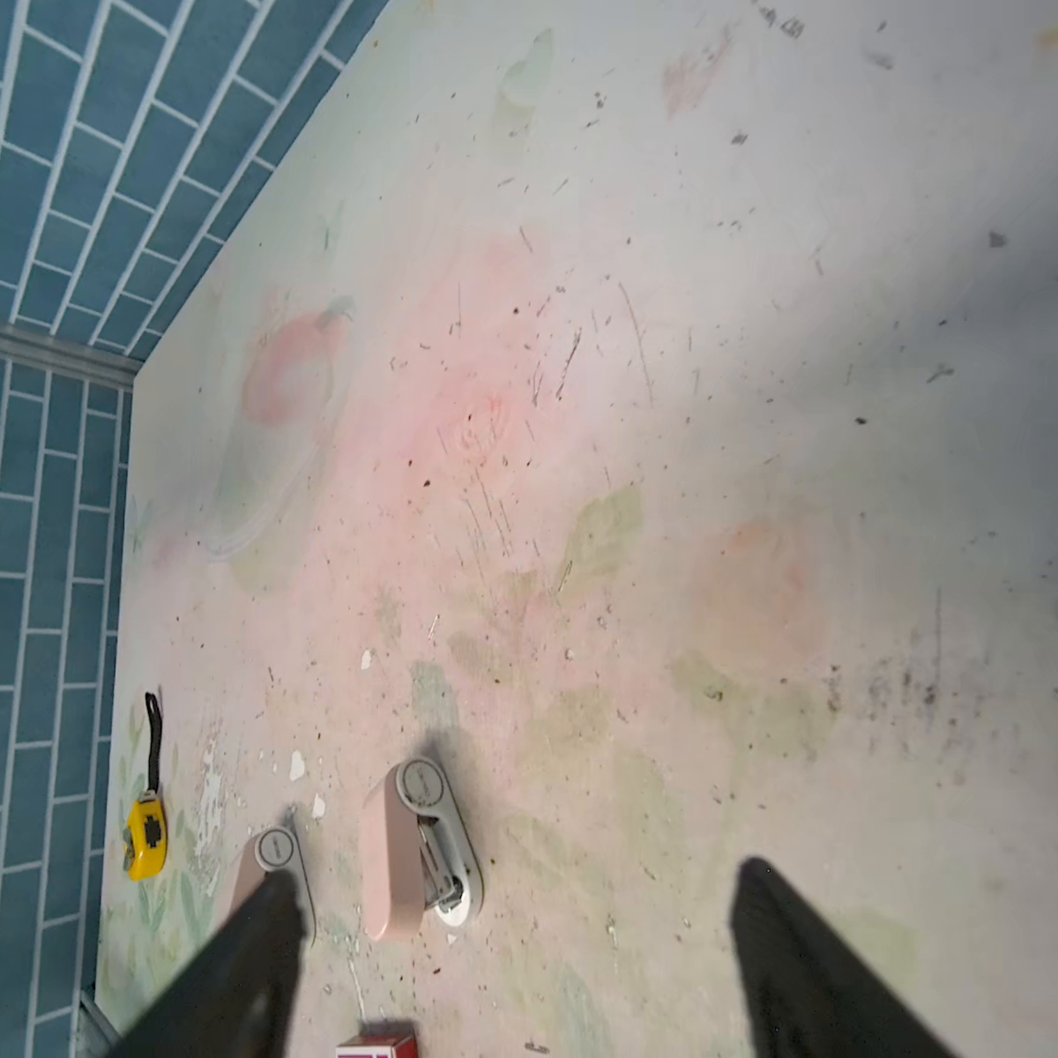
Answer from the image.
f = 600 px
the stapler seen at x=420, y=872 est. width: 1.8 in
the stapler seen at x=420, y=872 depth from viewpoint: 9.6 in
